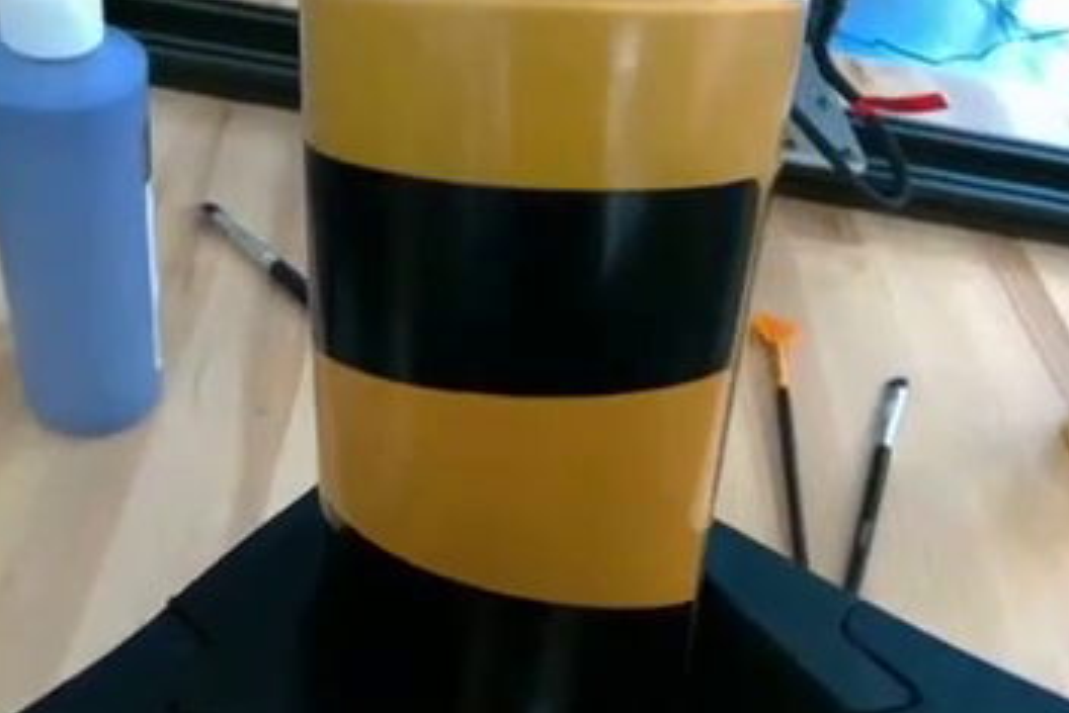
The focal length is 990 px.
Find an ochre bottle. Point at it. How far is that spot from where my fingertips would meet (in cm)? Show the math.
Where the fingertips would meet: pixel (505, 530), depth ≈ 10.9 cm
Ochre bottle: pixel (551, 50), depth ≈ 5.8 cm
Forward = object depth − fingertip depth = 5.8 − 10.9 = -5.1 cm
Right of the fingertips ≈ -0.2 cm
Down from the fingertips ≈ -3.7 cm
Total distance = √(forward² + right² + down²) = √((-5.1)² + (-0.2)² + (-3.7)²) = 6.3 cm
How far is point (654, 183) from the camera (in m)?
0.062
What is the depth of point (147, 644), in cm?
6.8
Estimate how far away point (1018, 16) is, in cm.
284.0
